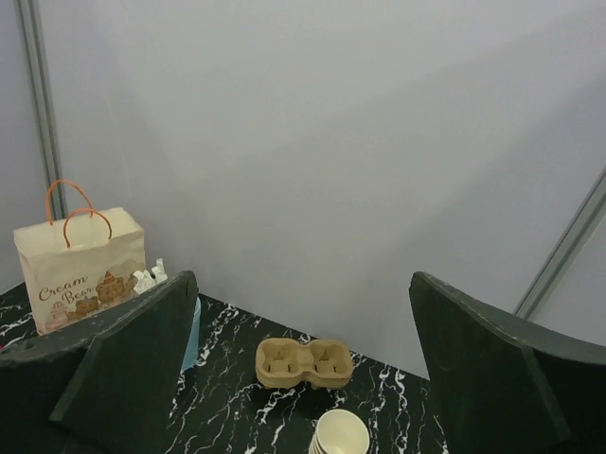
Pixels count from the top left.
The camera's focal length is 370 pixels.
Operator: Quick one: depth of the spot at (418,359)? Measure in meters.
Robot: 0.911 m.
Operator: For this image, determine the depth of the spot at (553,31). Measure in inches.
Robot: 22.2 in.
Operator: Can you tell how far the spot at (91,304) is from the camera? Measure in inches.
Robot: 30.3 in.
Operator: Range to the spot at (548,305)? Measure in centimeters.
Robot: 74.9 cm.
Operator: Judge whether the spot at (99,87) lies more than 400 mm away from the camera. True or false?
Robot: True.
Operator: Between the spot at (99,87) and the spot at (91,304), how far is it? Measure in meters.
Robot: 0.490 m.
